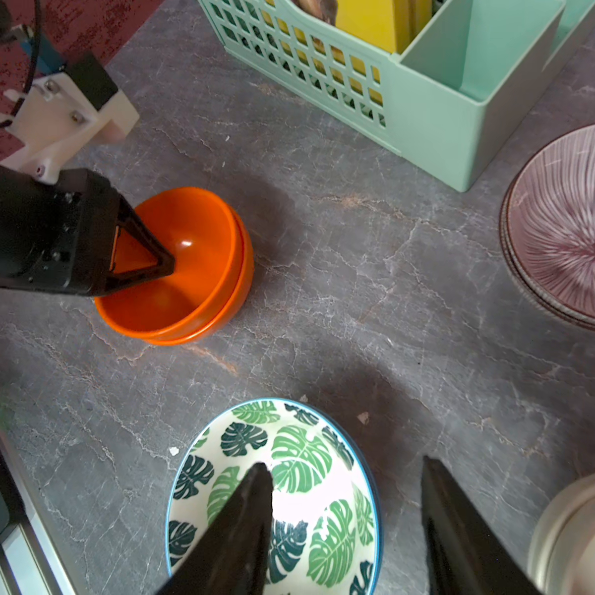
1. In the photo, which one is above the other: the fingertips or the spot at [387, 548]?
The fingertips.
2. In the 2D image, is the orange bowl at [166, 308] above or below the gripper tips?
Above.
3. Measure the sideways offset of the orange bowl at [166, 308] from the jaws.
Left: 141 millimeters.
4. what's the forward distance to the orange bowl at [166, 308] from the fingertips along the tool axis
170 millimeters.
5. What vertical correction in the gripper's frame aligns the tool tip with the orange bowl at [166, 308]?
Down: 43 millimeters.
